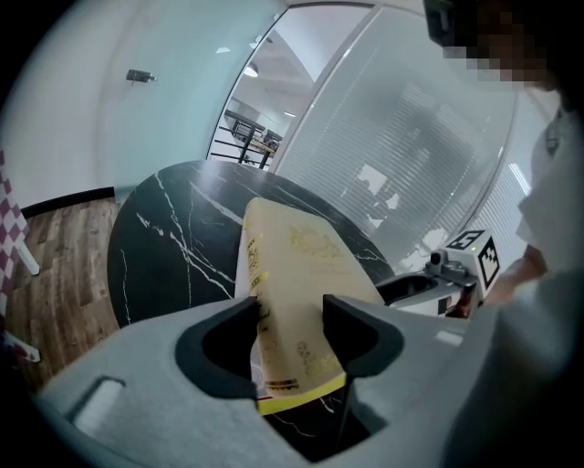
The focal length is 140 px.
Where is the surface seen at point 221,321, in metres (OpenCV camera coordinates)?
(-0.032, 0.041, 0.053)

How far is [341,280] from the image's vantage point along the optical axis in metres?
0.133

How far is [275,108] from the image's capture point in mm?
2721

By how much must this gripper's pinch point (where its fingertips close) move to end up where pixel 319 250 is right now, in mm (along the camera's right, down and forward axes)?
(23, -32, 38)

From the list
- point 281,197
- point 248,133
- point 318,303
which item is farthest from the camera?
point 248,133

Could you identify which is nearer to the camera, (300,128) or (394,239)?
(394,239)

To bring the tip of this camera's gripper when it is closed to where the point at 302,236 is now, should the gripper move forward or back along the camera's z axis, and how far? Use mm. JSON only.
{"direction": "forward", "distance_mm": 41}

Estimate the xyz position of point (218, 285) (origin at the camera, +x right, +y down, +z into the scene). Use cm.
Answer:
(-8.2, 6.0, 13.7)

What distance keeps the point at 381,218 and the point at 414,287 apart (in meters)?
0.590

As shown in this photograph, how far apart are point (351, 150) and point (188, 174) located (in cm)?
74.2

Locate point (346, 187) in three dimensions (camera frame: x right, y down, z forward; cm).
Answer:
(29.9, -24.0, 70.4)

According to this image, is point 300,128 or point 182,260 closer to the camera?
point 182,260

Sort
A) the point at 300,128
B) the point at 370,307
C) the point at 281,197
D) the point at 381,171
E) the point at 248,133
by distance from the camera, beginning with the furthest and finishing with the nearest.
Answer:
the point at 248,133 → the point at 300,128 → the point at 381,171 → the point at 281,197 → the point at 370,307

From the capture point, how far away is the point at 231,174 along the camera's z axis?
0.400 metres

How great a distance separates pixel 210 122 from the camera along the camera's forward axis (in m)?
1.007

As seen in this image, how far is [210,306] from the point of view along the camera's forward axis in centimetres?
6.2

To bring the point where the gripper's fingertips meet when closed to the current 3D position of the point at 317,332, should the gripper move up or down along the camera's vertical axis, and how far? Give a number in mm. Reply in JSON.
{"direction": "down", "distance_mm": 21}

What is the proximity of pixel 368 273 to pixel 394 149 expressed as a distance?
0.645 meters

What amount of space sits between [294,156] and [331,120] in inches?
12.26

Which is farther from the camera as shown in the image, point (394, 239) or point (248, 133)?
point (248, 133)

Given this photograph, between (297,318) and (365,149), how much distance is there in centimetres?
81.1

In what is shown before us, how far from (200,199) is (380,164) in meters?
0.778

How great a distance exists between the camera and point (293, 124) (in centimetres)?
71.8

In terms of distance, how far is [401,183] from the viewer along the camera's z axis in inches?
22.10

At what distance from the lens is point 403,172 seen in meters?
0.544

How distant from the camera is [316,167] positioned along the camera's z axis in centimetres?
75.5

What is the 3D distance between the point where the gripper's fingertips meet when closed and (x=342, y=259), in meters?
0.074
